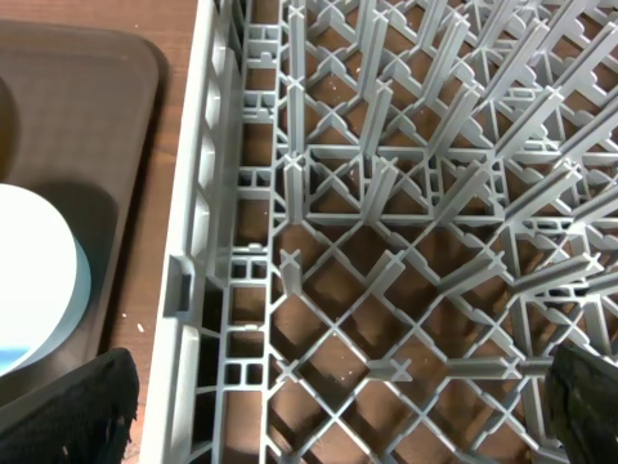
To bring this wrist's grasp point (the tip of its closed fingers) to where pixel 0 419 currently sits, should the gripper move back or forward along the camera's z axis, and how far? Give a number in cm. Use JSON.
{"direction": "back", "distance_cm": 3.0}

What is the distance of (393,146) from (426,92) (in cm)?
5.5

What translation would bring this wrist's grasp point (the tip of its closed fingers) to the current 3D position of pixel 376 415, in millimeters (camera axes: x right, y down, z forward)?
(39, 86, 176)

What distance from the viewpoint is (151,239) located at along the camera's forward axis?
307 mm

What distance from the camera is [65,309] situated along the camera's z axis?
247 mm

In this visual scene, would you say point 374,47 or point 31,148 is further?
point 31,148

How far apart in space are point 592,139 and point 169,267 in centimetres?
30.0

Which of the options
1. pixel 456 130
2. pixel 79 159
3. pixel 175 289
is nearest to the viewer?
pixel 175 289

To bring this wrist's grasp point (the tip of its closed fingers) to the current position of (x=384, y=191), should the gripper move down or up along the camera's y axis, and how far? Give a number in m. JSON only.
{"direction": "up", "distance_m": 0.059}

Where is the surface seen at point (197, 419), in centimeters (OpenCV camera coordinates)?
(-6.5, 11.0, 25.0)

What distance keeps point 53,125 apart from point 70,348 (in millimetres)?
172

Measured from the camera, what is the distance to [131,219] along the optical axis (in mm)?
312

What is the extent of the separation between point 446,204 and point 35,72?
33.9 centimetres

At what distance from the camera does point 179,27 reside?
1.201ft

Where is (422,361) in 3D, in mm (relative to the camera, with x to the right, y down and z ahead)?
(77, 87, 279)

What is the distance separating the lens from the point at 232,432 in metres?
0.266

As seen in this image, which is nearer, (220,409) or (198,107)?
(198,107)

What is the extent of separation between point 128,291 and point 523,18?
40.2 cm

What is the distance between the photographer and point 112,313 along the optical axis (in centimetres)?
29.1

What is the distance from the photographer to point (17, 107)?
0.337 m

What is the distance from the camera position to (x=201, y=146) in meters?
0.233

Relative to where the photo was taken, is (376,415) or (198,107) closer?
(198,107)

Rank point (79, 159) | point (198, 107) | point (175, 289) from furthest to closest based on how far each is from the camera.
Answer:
point (79, 159)
point (198, 107)
point (175, 289)

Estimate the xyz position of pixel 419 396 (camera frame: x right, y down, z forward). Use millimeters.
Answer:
(73, 108, 271)

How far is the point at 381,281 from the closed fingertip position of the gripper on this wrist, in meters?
0.166

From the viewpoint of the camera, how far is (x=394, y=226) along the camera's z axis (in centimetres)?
30.3

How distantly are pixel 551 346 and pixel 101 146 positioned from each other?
35.8cm
